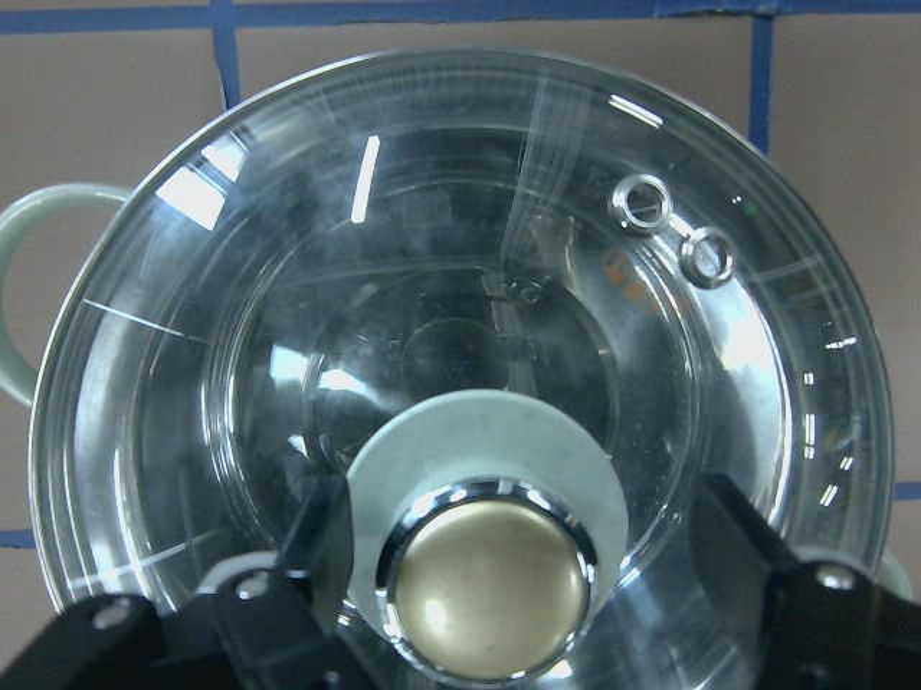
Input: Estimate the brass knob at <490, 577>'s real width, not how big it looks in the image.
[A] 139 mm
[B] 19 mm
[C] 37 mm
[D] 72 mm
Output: C
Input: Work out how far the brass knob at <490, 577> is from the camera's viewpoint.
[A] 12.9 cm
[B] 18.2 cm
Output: A
